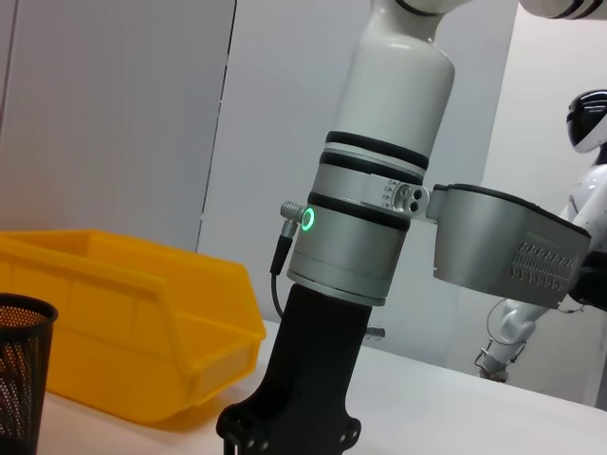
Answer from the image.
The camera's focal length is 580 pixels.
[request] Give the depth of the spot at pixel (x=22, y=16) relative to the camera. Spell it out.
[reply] fifty-one centimetres
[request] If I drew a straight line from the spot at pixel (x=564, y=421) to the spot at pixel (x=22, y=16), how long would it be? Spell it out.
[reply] sixty-seven centimetres
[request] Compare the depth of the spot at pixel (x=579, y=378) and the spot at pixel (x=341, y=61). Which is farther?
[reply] the spot at pixel (x=579, y=378)
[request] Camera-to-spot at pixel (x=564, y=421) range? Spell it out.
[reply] sixty-three centimetres
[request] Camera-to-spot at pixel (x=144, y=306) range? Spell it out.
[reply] forty-four centimetres
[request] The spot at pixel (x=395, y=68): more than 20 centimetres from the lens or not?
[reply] yes
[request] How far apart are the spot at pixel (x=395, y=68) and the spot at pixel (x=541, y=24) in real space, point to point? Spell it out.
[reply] two hundred twenty-two centimetres
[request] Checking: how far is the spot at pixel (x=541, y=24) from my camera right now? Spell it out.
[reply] two hundred twenty-three centimetres
